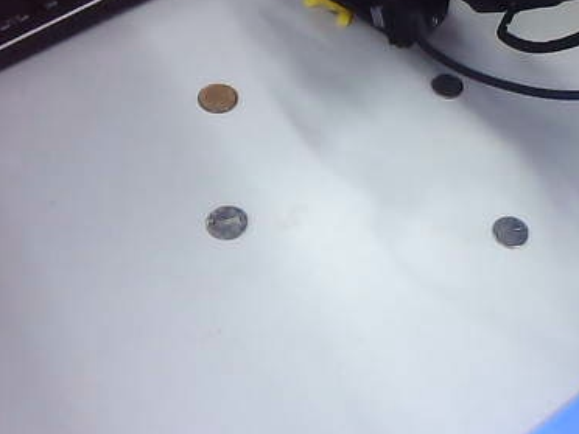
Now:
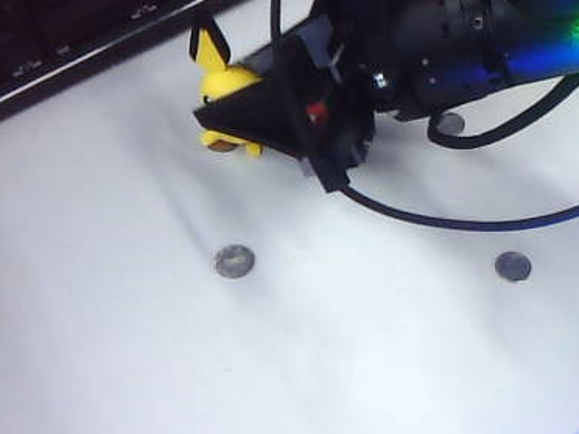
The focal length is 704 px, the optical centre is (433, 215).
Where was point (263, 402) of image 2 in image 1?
[257, 363]
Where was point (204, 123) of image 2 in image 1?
moved
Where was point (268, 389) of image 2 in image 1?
[261, 351]
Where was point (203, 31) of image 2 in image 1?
moved
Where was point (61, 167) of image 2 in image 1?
[50, 124]
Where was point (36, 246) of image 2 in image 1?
[25, 204]
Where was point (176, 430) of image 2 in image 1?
[168, 390]
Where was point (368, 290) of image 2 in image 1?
[363, 253]
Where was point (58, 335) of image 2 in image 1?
[48, 294]
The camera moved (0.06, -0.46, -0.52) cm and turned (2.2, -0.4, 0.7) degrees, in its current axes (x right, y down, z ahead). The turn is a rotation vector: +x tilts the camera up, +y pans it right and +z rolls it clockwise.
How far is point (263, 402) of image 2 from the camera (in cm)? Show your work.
In image 1: (257, 363)
Lens distortion: small
Without the rotation = (257, 363) rotated by (-2.2, 0.4, -0.7) degrees = (263, 393)
Disparity in y = 393 - 402 = -9 px, too small to triangulate
Estimated depth ≈ 30.7 cm
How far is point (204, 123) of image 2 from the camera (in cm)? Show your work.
In image 1: it moved, so can't triangulate
Estimated depth ≈ 34.4 cm
